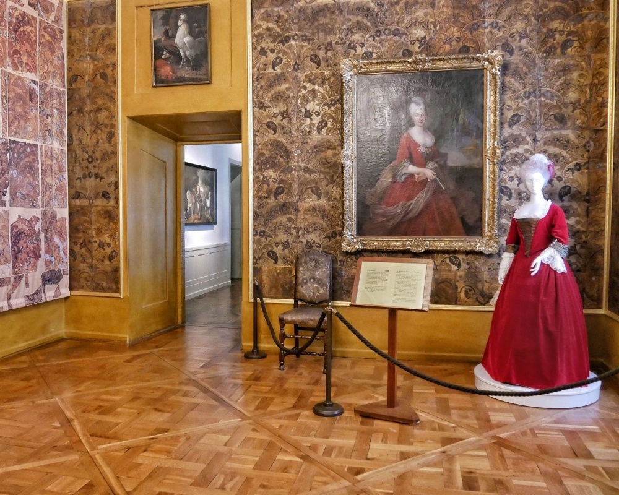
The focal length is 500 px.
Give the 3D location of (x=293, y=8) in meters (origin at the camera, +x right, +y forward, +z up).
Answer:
(-0.17, 5.48, 2.61)

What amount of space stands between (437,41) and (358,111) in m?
1.07

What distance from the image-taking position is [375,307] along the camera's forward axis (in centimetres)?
372

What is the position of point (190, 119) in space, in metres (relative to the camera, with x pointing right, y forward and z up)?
(-1.44, 6.09, 1.55)

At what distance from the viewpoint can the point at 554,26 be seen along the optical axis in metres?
4.98

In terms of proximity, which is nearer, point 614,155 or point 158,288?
point 614,155

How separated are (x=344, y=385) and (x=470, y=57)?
3.47 meters

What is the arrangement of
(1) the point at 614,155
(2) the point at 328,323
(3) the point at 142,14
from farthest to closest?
1. (3) the point at 142,14
2. (1) the point at 614,155
3. (2) the point at 328,323

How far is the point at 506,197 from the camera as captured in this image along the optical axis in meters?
5.13

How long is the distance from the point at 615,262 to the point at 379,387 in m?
2.56

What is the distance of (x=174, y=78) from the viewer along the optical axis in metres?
5.78

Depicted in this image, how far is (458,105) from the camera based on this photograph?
16.9 ft

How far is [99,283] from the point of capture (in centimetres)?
616

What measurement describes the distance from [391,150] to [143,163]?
313cm

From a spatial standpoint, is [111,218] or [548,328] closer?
[548,328]

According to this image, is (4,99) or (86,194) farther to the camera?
(86,194)

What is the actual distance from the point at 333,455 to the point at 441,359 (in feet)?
8.28

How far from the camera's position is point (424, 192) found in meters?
5.23

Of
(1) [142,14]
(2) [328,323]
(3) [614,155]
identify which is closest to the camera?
(2) [328,323]

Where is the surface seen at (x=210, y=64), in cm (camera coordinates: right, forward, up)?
(-112, 570, 208)

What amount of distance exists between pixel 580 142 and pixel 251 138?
342 centimetres

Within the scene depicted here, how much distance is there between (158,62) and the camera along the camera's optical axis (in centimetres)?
581

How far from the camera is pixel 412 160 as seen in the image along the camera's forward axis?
5242 mm
